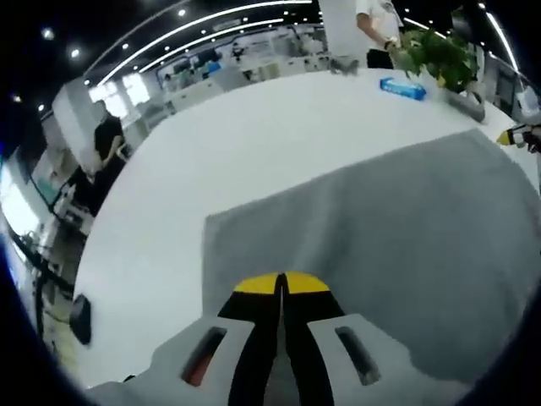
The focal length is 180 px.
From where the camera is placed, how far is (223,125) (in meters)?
0.434

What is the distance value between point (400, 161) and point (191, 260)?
301mm

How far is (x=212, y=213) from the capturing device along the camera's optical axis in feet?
0.712

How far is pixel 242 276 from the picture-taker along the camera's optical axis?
0.153 metres

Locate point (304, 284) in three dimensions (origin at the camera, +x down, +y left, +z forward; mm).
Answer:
(49, -15, 92)

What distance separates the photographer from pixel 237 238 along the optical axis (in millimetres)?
183

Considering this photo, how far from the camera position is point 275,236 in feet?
0.580

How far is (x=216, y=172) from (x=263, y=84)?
2.358 ft

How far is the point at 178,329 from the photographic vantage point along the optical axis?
0.119 meters

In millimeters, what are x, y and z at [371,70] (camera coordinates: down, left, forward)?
(-777, -578, 786)

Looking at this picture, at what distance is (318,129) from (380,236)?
0.758 ft

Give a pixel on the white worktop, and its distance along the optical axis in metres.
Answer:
(228, 144), 0.344 metres

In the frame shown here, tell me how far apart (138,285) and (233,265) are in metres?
0.143

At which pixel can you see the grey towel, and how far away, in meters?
(397, 228), 0.149 meters

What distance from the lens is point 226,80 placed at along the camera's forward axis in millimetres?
1125

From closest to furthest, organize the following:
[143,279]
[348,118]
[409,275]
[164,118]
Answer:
[409,275], [143,279], [348,118], [164,118]

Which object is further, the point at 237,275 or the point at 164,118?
the point at 164,118

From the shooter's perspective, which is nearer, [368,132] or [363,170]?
[363,170]

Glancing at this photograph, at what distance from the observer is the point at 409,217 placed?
0.500 ft
